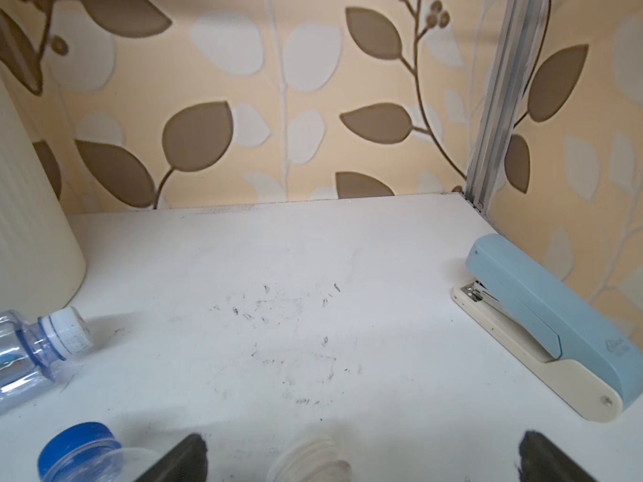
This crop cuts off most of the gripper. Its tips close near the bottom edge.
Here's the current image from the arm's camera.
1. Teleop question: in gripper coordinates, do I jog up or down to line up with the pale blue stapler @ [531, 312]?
Move the gripper down.
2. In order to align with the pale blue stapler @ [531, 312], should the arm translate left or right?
Going by the photo, right.
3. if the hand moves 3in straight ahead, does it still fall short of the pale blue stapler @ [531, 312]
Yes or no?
Yes.
